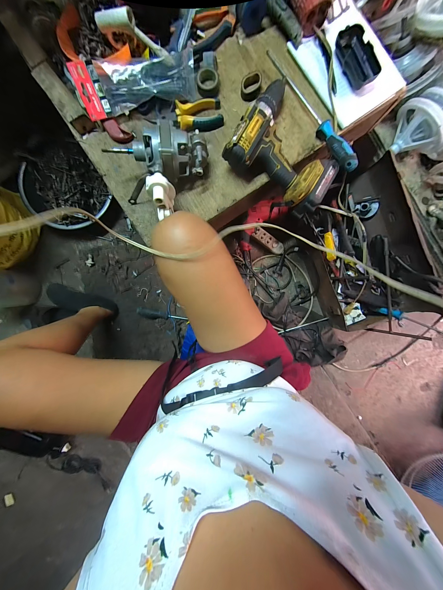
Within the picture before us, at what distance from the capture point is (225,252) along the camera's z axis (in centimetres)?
35.9

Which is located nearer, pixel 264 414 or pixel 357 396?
pixel 264 414

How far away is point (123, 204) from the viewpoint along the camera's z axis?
0.439 metres

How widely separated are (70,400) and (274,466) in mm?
355

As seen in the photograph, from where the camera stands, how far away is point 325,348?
708 millimetres

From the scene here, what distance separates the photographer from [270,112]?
1.255ft

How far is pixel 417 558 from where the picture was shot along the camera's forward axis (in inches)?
4.78

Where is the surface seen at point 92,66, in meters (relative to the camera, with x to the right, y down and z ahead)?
(-0.240, -0.425, 0.372)

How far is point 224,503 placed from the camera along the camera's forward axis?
158 millimetres

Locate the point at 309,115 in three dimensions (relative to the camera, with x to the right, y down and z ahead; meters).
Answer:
(0.189, -0.386, 0.428)

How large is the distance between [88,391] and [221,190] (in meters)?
0.486

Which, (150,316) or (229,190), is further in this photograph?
(150,316)

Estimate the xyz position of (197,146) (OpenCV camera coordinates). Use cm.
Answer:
(-4.6, -28.1, 37.9)

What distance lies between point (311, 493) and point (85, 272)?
875 mm

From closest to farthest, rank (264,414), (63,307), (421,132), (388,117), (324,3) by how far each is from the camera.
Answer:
1. (264,414)
2. (324,3)
3. (421,132)
4. (388,117)
5. (63,307)

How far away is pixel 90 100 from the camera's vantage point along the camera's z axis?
393 millimetres

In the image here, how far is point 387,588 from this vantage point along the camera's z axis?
0.373ft

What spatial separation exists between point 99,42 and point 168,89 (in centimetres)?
14.5

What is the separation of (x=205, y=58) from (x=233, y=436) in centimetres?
67.1

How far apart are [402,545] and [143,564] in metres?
0.170

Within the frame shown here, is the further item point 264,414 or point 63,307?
point 63,307

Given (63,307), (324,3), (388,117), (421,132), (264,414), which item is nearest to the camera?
(264,414)

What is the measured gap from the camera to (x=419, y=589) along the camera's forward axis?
0.367ft
